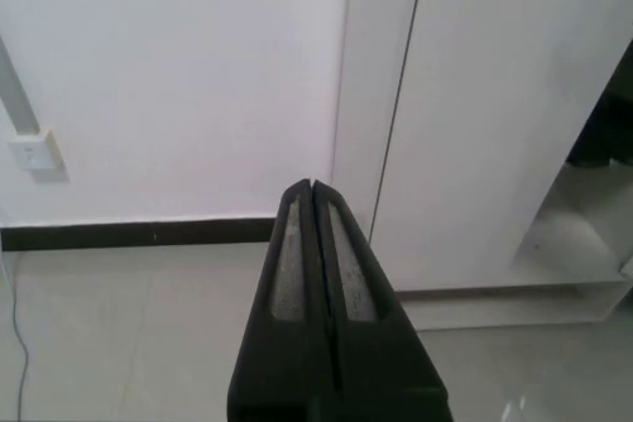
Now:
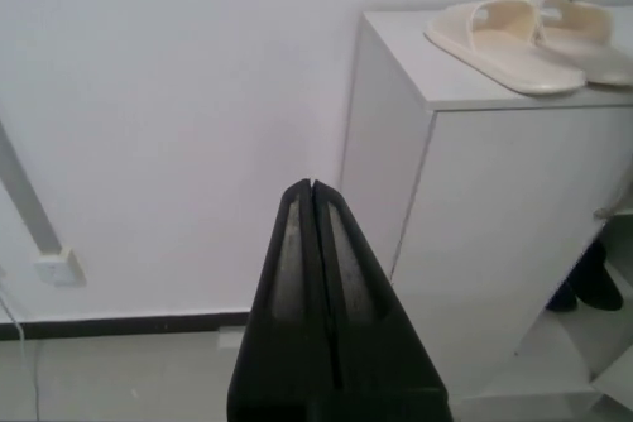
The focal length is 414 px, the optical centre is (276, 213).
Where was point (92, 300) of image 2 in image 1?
[75, 200]
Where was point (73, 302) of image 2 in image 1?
[55, 204]
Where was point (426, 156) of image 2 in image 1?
out of view
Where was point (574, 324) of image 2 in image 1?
[599, 213]
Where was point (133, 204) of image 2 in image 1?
[115, 69]
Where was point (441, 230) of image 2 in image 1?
out of view
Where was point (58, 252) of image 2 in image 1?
[36, 132]
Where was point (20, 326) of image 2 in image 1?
[0, 232]
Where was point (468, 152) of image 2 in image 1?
out of view
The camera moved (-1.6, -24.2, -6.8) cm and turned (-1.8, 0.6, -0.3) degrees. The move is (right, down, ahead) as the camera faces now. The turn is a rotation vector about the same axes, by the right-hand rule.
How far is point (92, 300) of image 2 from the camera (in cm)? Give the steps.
Same point in image 1: (75, 200)
Lens distortion: small
Without the rotation = (75, 200) rotated by (1.8, -0.6, 0.3) degrees = (69, 186)
Parallax in y = 186 - 300 = -114 px
Pixels from centre = 186 - 213 = -27 px
Depth = (focal length * move down - pixels from centre * move ahead) / parallax = (414 * (-24.2) - (-27) * (-6.8)) / (-114) = (-10018.8 - 183.6) / (-114) = -10202.4 / (-114) = 89.5 cm
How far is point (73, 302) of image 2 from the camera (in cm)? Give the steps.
Same point in image 1: (55, 204)
Lens distortion: small
Without the rotation = (55, 204) rotated by (1.8, -0.6, 0.3) degrees = (49, 190)
Parallax in y = 190 - 302 = -112 px
Pixels from centre = 190 - 213 = -23 px
Depth = (focal length * move down - pixels from centre * move ahead) / parallax = (414 * (-24.2) - (-23) * (-6.8)) / (-112) = (-10018.8 - 156.4) / (-112) = -10175.2 / (-112) = 90.9 cm
